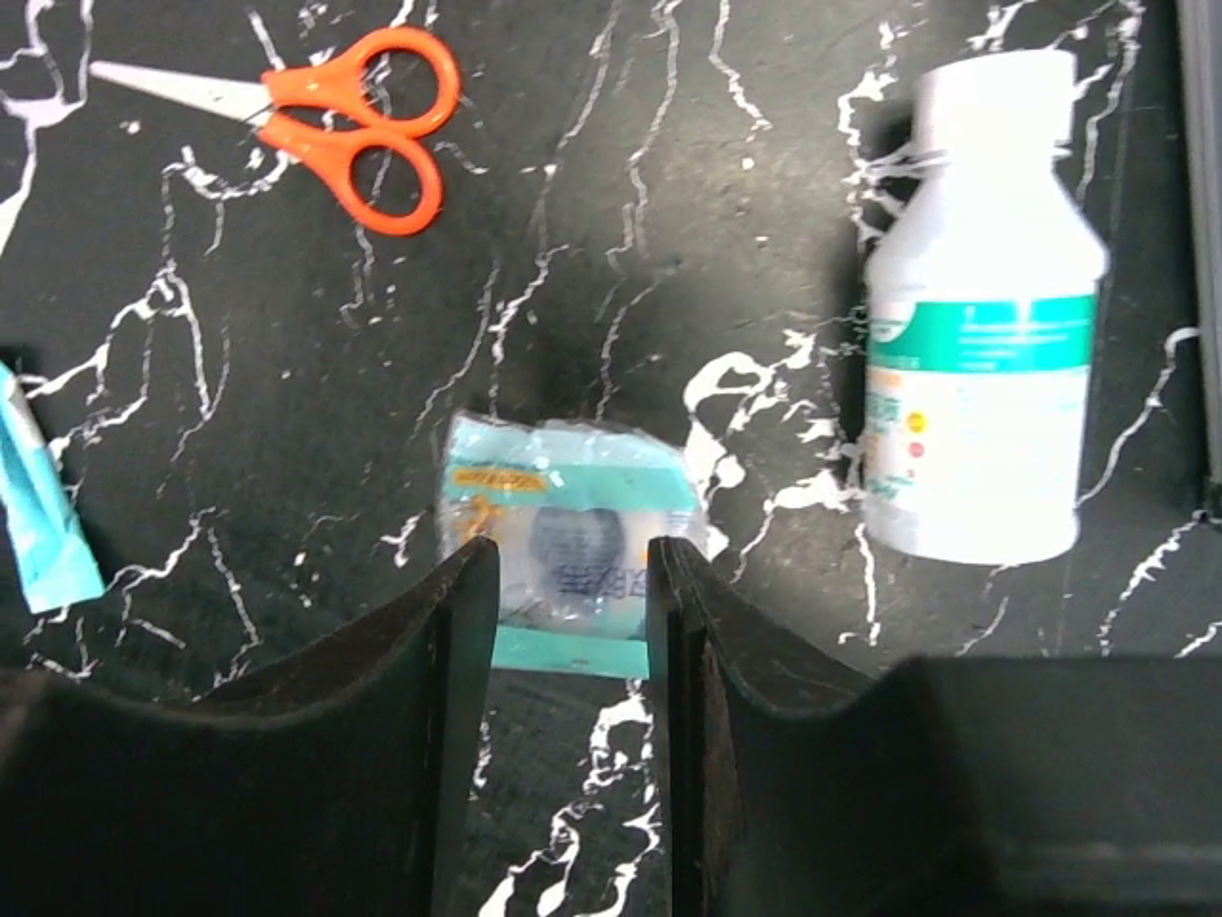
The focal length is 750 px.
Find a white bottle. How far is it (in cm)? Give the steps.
Pixel: (986, 272)
Endpoints: (980, 562), (992, 56)
Apparent size = √((992 - 980)² + (562 - 56)²) = 506 px
Real size ≈ 9.9 cm
Depth = focal length × real size / apparent size = 750 × 9.9 / 506 = 14.7 cm
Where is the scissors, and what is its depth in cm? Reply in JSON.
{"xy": [329, 86], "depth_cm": 18.0}
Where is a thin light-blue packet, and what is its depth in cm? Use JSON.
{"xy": [58, 564], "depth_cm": 21.5}
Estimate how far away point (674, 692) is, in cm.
10.7
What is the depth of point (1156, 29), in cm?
16.7
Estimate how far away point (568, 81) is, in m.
0.18
